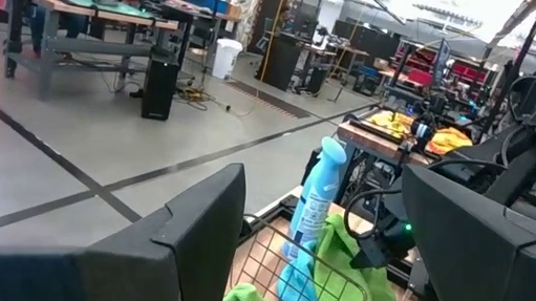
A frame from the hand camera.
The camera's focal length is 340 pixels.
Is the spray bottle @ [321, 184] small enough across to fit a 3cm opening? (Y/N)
N

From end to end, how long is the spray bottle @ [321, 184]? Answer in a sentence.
I'd say 20.2cm.

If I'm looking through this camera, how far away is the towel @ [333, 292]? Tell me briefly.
About 53.6cm.

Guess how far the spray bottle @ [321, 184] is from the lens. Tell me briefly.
Looks like 60.8cm.

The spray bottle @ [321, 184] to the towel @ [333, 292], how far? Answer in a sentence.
My estimate is 17.5cm.

